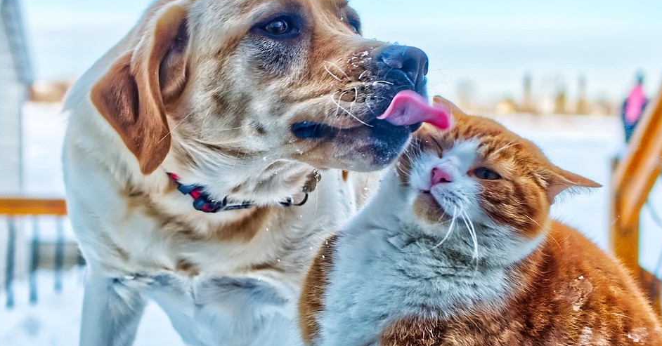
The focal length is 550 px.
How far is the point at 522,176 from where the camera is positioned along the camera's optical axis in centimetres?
58

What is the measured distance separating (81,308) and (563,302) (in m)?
0.73

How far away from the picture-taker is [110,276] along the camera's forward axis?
852 millimetres

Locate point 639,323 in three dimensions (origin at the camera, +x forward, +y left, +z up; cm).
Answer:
(56, -31, -15)

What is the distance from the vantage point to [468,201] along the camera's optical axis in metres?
0.57

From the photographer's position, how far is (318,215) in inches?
30.9

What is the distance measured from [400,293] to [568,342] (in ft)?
0.54

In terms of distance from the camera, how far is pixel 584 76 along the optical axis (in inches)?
27.1

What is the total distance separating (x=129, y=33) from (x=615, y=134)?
2.07ft

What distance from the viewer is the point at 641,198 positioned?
0.67 meters

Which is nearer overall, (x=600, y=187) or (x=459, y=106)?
(x=600, y=187)

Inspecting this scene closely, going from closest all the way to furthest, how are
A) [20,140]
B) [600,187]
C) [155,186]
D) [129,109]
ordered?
[600,187] → [129,109] → [155,186] → [20,140]

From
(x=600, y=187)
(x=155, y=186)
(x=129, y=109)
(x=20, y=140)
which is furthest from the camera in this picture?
(x=20, y=140)

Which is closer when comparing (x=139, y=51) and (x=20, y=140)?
(x=139, y=51)

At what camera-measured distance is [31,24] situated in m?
0.81

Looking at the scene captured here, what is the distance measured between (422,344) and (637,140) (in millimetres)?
366

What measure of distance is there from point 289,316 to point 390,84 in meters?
0.40

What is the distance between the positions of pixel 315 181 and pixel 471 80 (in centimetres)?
26

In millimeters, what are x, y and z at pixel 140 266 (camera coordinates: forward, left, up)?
(824, 287, -141)

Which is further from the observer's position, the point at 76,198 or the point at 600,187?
the point at 76,198

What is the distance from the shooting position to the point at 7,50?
4.01 ft

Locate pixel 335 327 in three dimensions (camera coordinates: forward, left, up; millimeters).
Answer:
(604, -5, -169)

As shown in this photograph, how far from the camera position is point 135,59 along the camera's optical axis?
0.67 meters
